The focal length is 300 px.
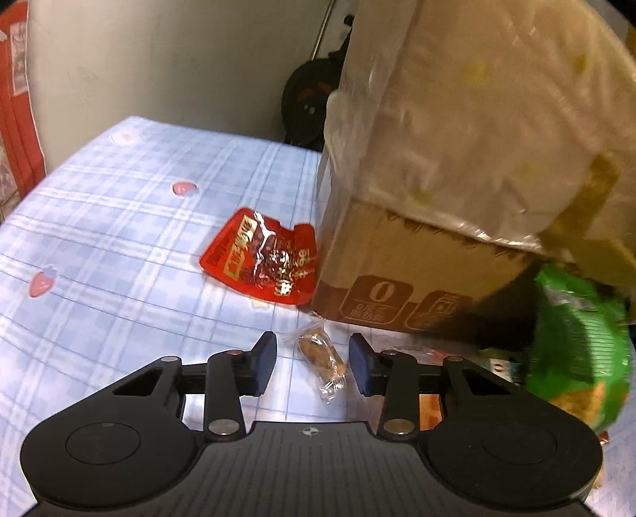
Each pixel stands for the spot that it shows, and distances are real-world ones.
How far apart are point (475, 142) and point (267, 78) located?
4.354 feet

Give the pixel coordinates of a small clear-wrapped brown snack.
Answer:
(321, 358)

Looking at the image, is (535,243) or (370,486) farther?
(535,243)

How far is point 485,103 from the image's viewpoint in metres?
0.09

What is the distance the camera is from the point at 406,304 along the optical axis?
17.8cm

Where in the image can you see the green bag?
(580, 350)

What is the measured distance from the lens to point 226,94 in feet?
3.42

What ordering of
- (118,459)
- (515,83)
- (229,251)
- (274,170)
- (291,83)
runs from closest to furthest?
1. (118,459)
2. (515,83)
3. (229,251)
4. (274,170)
5. (291,83)

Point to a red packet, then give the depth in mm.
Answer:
[262, 259], 213 mm

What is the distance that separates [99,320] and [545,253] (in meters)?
0.28

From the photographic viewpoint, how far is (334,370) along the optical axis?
0.552ft

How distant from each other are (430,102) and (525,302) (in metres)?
0.16

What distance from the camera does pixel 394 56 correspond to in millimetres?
87

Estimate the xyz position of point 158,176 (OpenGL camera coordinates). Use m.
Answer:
(-0.157, 0.094, -0.269)

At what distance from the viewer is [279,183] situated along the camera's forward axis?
0.983ft

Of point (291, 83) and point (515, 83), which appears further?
point (291, 83)

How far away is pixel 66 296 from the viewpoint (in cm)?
15.7

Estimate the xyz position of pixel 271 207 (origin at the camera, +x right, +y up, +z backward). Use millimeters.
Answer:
(-35, 55, -270)

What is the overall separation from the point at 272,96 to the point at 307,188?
3.867ft

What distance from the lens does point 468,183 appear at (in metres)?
0.11

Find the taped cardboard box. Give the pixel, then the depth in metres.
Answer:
(457,171), 0.111 metres
